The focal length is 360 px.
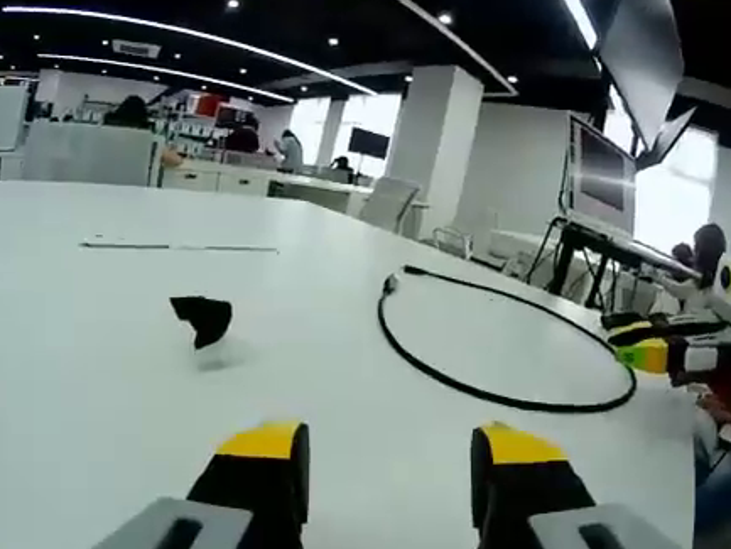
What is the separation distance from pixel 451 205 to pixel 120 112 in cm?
407.6

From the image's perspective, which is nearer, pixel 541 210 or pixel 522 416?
pixel 522 416

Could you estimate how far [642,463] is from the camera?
171 millimetres

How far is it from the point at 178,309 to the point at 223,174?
2.311m

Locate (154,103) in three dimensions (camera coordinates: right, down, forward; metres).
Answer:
(-3.956, -3.061, 5.186)

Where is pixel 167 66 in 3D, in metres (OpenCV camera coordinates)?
(-3.724, -3.746, 5.015)

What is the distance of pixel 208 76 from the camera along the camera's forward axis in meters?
5.439

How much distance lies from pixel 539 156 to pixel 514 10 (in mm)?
2408

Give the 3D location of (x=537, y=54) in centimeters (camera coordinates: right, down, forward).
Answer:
(189.5, -241.8, 306.2)

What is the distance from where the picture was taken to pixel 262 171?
2701mm

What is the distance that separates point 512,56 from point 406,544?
4480 millimetres

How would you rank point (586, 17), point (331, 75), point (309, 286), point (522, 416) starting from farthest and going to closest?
point (331, 75), point (586, 17), point (309, 286), point (522, 416)

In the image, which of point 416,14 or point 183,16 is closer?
point 416,14

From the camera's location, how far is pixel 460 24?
9.738 feet

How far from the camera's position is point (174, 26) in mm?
3652

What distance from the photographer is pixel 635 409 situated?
0.803ft

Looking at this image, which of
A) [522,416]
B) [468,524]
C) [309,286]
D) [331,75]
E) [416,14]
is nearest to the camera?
[468,524]

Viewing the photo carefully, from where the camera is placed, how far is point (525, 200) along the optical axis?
458.3cm

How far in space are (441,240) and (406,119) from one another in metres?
2.186

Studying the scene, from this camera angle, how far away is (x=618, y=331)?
278mm

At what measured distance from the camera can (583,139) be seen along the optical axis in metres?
0.634

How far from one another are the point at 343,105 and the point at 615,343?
19.720 feet
